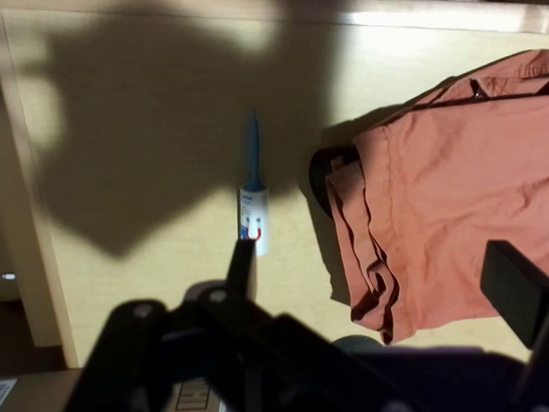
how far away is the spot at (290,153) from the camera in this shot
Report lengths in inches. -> It's 18.2 inches away.
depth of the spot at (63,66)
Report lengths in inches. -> Somewhere near 16.7 inches.
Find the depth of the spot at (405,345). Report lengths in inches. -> About 22.7 inches from the camera.
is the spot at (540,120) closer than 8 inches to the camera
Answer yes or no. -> no
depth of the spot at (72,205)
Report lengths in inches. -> About 19.3 inches from the camera.
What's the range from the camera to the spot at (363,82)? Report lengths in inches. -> Approximately 16.9 inches.
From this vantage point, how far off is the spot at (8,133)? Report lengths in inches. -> That's 19.1 inches.
